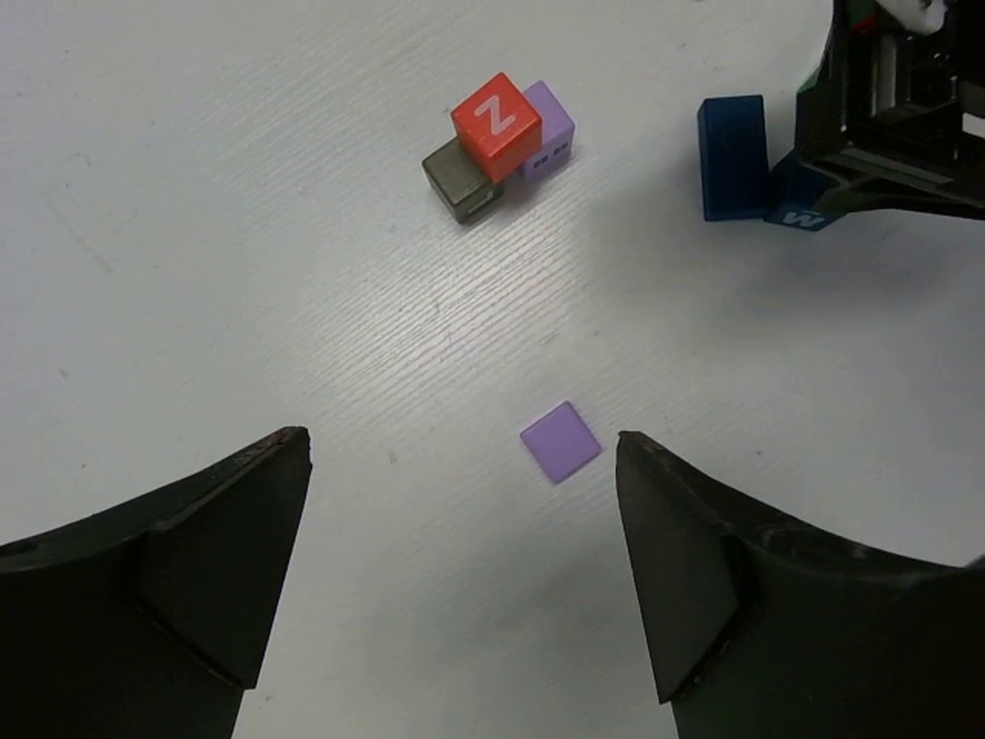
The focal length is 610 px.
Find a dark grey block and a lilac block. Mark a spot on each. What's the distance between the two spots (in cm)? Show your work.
Dark grey block: pixel (457, 182), depth ≈ 29.3 cm
Lilac block: pixel (551, 116), depth ≈ 29.0 cm
Difference in the image plane ≈ 5.5 cm
Depth difference = 29.3 − 29.0 = 0.3 cm
Total distance = √(difference in the image plane² + depth difference²) = √(5.5² + 0.3²) = 5.5 cm
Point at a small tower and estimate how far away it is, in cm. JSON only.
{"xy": [496, 131], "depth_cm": 26.3}
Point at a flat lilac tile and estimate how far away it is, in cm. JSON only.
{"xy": [557, 442], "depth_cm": 31.1}
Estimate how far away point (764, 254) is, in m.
0.309
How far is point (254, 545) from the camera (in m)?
0.116
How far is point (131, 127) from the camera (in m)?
0.338
